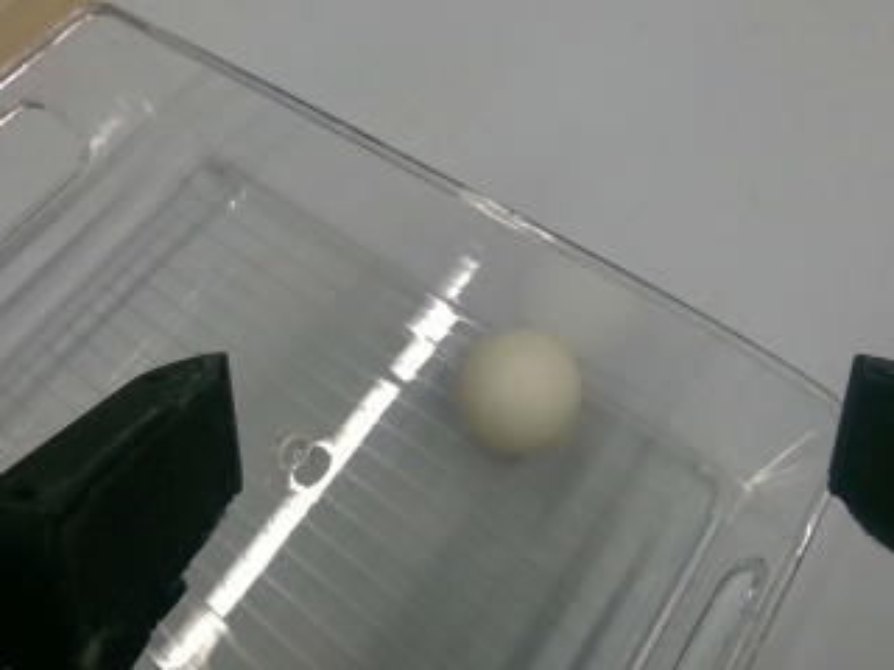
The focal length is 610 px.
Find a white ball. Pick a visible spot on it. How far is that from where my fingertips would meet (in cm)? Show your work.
Where the fingertips would meet: at (532, 375), depth: about 11.4 cm
White ball: at (523, 392), depth: about 18.9 cm
Forward = object depth - fingertip depth = 18.9 - 11.4 = 7.5 cm
Right of the fingertips: about 0.4 cm
Down from the fingertips: about 1.0 cm
Distance = sqrt(forward^2 + right^2 + down^2) = sqrt(7.5^2 + 0.4^2 + 1.0^2) = 7.6 cm
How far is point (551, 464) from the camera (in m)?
0.212
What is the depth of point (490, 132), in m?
0.268
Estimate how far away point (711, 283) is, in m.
0.233
